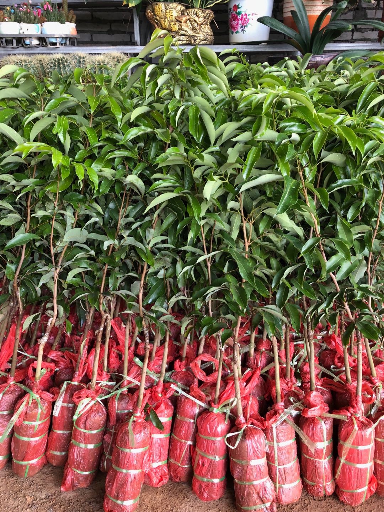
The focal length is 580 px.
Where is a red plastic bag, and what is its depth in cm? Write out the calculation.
Location: (355, 457)
Edges: (354, 505), (356, 400)
Apparent size = sqrt((356 - 354)^2 + (505 - 400)^2) = 105 px
Actual size ≈ 24.9 cm
Distance = focal length * actual size / apparent size = 580 * 24.9 / 105 = 137.5 cm
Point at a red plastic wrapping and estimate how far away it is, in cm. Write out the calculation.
Location: (85, 441)
Edges: (76, 488), (93, 390)
Apparent size = sqrt((93 - 76)^2 + (488 - 390)^2) = 99 px
Actual size ≈ 24.0 cm
Distance = focal length * actual size / apparent size = 580 * 24.0 / 99 = 140.6 cm
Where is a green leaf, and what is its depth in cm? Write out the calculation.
Location: (288, 195)
Edges: (282, 213), (294, 179)
Apparent size = sqrt((294 - 282)^2 + (213 - 179)^2) = 36 px
Actual size ≈ 7.2 cm
Distance = focal length * actual size / apparent size = 580 * 7.2 / 36 = 116.0 cm
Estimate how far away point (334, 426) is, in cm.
144.6
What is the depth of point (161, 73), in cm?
127.0
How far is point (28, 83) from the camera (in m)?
1.300
